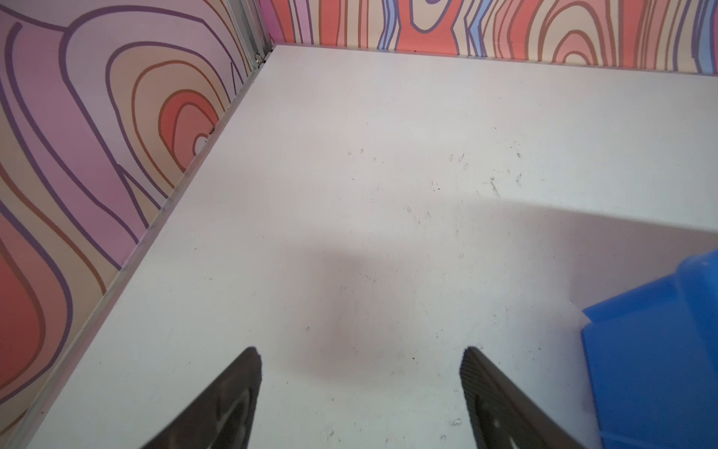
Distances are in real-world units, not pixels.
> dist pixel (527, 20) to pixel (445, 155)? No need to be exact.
Estimated: 241 mm.
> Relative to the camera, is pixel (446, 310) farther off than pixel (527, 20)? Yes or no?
No.
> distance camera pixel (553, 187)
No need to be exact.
It's roughly 240 mm from the lens.
